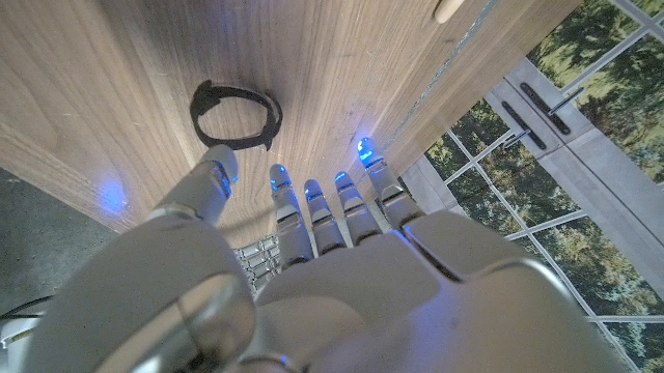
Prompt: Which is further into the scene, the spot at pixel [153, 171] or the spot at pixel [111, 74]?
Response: the spot at pixel [153, 171]

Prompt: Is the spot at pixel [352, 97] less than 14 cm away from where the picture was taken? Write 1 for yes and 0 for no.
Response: 0

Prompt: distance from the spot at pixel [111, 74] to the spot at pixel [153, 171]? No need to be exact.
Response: 11 cm

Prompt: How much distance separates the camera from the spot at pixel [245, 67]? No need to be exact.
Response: 19 cm

